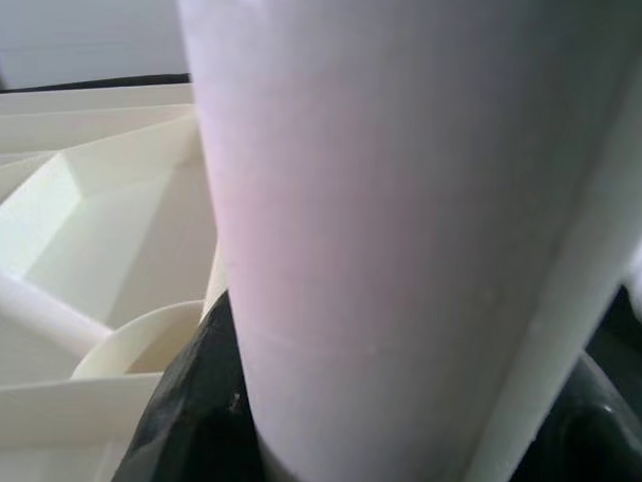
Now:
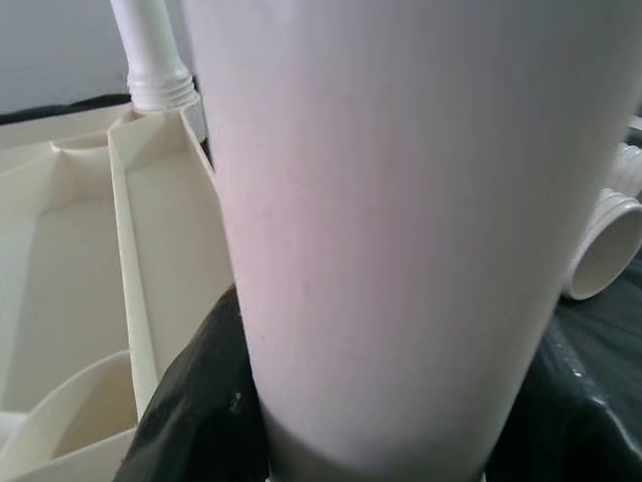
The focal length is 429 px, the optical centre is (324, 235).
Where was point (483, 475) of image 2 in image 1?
out of view
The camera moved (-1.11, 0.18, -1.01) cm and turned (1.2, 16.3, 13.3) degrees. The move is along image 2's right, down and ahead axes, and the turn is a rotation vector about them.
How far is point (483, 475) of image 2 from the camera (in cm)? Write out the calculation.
In image 1: out of view, so can't triangulate
Depth by eye ~ 6.4 cm
